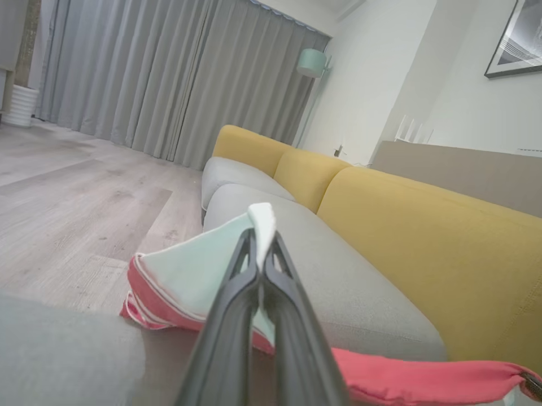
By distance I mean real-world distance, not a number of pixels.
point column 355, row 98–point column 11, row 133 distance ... 2.84 m
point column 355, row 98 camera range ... 2.34 m
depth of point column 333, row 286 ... 0.63 m
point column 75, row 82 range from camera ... 3.01 m
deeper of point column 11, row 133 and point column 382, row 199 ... point column 11, row 133
